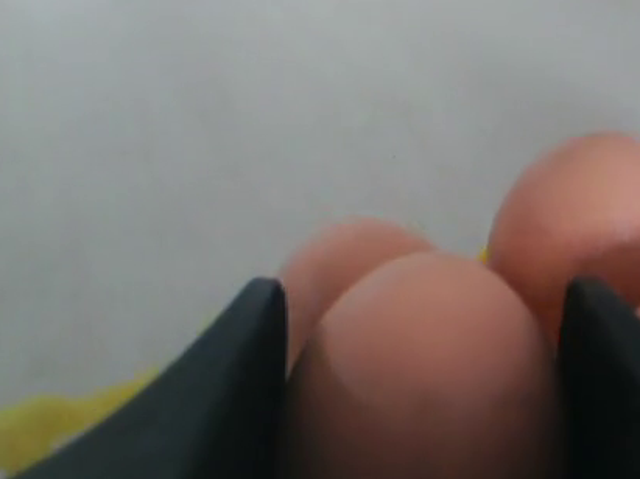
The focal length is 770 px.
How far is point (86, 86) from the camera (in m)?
0.379
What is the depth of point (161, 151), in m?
0.318
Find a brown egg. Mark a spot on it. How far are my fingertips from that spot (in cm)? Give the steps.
Where the fingertips would meet: at (426, 332), depth ≈ 12.0 cm
Brown egg: at (421, 426), depth ≈ 8.7 cm
Ahead = object depth − fingertip depth = 8.7 − 12.0 = -3.3 cm
Right of the fingertips ≈ 0.0 cm
Down from the fingertips ≈ 0.2 cm
Total distance = √(ahead² + right² + down²) = √((-3.3)² + 0.0² + 0.2²) = 3.3 cm
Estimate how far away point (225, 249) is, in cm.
25.9
